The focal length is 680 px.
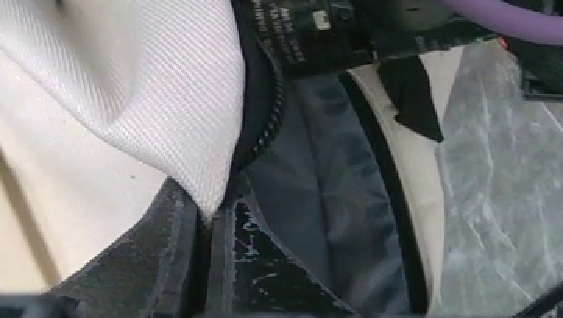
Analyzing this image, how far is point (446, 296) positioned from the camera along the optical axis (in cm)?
41.6

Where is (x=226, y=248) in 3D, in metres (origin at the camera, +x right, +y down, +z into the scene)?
(-0.008, 0.013, 0.097)

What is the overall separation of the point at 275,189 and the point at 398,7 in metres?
0.201

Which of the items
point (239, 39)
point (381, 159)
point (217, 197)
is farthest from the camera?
point (381, 159)

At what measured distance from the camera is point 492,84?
416 mm

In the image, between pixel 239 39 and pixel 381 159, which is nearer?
pixel 239 39

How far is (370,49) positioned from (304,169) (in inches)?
5.25

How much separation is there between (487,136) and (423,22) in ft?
0.750

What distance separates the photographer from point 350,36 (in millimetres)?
249

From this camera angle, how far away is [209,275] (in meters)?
0.089

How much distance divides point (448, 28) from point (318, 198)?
0.168 metres

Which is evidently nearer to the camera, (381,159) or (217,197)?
(217,197)

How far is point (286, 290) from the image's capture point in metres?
0.082

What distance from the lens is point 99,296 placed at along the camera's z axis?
0.078m

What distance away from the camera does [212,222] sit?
109 mm

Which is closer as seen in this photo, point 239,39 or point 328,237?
point 239,39

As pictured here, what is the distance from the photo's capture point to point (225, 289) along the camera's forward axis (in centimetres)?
8.3

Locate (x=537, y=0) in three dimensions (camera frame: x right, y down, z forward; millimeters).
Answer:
(72, -45, 192)

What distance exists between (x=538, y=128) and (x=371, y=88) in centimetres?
12.3

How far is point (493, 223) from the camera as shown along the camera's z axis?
41.9cm

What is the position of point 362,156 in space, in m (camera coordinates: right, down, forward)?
(0.044, -0.002, 0.375)

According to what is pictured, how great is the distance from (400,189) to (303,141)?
0.059 m

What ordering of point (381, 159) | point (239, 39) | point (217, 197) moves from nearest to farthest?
point (217, 197) < point (239, 39) < point (381, 159)
